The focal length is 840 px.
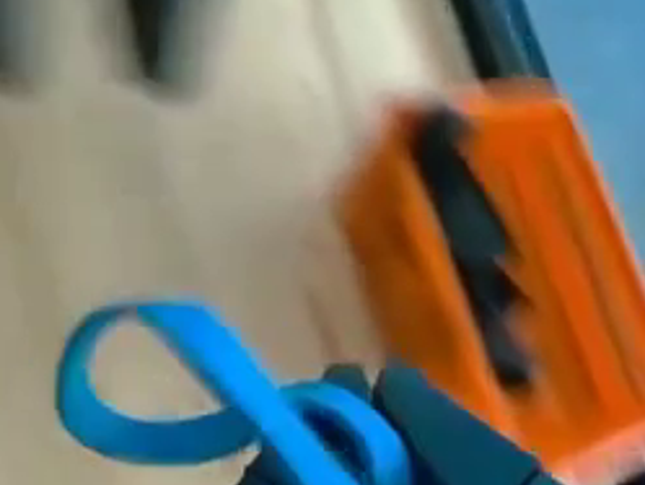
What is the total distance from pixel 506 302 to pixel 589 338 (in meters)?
0.065

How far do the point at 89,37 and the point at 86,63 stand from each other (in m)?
0.012

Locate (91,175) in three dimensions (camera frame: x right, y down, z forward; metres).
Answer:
(-0.082, -0.024, 0.297)

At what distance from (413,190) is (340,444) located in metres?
0.228

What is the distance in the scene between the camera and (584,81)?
215.5cm

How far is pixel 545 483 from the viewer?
7.2 centimetres

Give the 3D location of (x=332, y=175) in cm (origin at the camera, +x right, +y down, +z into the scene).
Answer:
(0.4, -2.9, 36.1)

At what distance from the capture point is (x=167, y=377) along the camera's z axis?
0.933 ft

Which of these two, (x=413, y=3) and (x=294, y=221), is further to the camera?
(x=413, y=3)

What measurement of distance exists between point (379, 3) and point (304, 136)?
4.00 inches

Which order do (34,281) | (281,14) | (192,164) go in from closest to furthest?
(34,281) → (192,164) → (281,14)

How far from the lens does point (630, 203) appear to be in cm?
207.1

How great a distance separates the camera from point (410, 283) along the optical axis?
0.315 meters

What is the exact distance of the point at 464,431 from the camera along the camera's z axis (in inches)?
3.24

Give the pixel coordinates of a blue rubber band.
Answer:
[234,424]

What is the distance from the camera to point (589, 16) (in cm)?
229.1

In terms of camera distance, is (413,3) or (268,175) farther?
(413,3)

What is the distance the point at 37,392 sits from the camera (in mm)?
257
